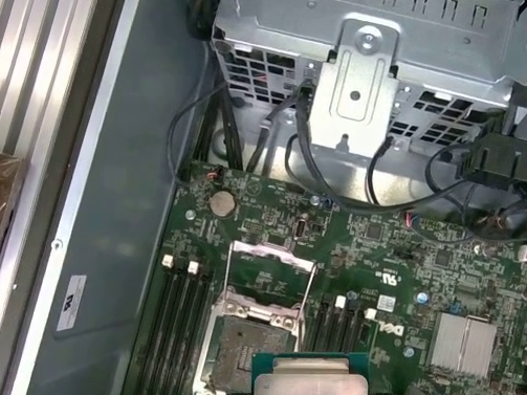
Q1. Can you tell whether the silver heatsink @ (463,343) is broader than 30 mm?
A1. yes

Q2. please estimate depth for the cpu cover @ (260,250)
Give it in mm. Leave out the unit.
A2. 332

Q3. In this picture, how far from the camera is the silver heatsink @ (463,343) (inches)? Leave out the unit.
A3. 12.5

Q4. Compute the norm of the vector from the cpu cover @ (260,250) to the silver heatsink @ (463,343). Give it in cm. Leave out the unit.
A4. 17.2

